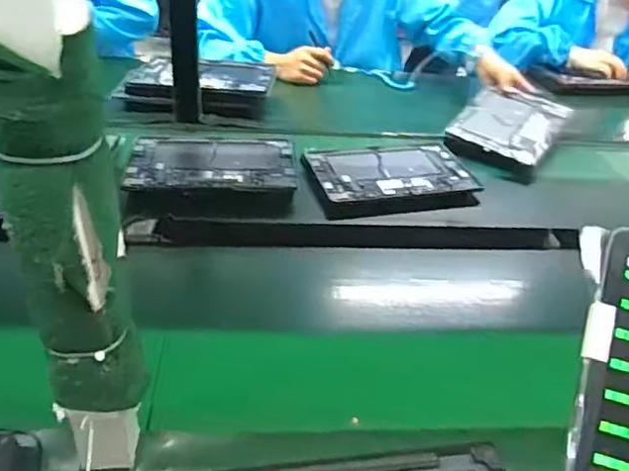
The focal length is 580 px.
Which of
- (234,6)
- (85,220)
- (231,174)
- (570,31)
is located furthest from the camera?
(570,31)

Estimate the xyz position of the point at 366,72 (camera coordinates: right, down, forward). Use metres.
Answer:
(0.123, -0.388, 1.388)

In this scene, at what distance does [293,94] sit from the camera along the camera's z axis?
4.271ft

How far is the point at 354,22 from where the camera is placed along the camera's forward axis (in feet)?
4.605

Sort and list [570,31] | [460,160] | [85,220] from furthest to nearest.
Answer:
[570,31]
[460,160]
[85,220]

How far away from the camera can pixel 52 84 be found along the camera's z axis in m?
0.288

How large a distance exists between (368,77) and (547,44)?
461 millimetres

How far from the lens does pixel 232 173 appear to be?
882mm

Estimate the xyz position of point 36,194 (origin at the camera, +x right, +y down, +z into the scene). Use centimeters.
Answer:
(-15.4, -2.3, 32.4)

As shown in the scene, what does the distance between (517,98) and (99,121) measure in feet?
3.276

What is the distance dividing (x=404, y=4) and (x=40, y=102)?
48.53 inches

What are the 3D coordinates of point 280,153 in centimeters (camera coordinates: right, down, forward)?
(-5.5, -13.3, 94.9)

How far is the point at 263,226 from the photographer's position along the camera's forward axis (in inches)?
33.08

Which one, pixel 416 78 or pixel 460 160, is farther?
pixel 416 78

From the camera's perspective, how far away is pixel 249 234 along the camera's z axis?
32.77 inches

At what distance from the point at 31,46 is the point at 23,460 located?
0.341 metres

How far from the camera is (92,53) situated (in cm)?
30.5

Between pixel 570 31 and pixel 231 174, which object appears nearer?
pixel 231 174

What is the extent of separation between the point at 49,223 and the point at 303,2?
44.87 inches

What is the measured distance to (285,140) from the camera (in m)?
0.999

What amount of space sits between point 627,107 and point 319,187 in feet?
3.405

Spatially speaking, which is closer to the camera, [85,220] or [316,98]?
[85,220]

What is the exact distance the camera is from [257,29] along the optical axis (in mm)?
1350
